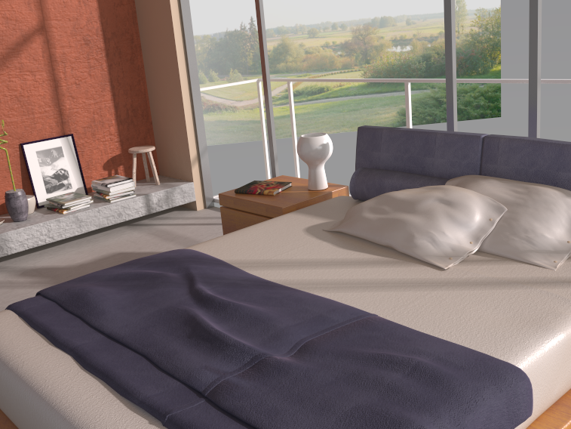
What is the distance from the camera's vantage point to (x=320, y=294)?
102 inches

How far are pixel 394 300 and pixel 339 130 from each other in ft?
68.4

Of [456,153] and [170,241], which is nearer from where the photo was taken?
[456,153]

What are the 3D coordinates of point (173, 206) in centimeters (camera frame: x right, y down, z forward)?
(-99, -7, 593)

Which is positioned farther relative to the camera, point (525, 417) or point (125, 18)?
point (125, 18)

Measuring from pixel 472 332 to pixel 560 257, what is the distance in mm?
731

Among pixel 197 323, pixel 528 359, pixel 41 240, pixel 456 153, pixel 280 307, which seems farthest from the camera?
pixel 41 240

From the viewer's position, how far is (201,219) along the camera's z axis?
583 centimetres

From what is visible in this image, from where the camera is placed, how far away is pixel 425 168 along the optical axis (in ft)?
11.8

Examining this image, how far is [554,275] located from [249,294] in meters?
1.17

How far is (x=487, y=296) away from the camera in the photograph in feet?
8.04

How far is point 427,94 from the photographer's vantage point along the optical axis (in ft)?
74.9

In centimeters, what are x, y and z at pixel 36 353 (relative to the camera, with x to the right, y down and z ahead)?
(-87, 48, 234)

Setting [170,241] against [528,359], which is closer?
[528,359]

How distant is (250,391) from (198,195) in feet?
14.1

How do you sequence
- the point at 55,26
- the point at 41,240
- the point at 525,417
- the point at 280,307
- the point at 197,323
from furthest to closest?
1. the point at 55,26
2. the point at 41,240
3. the point at 280,307
4. the point at 197,323
5. the point at 525,417

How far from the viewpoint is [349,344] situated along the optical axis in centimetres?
214

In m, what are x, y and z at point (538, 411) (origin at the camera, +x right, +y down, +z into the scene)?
(0.79, 0.61, 2.11)

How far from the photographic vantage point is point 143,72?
6176mm

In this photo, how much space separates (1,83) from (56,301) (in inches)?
129

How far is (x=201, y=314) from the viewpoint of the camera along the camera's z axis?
94.3 inches

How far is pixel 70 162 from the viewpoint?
5.78m

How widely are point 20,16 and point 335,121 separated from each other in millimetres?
18069
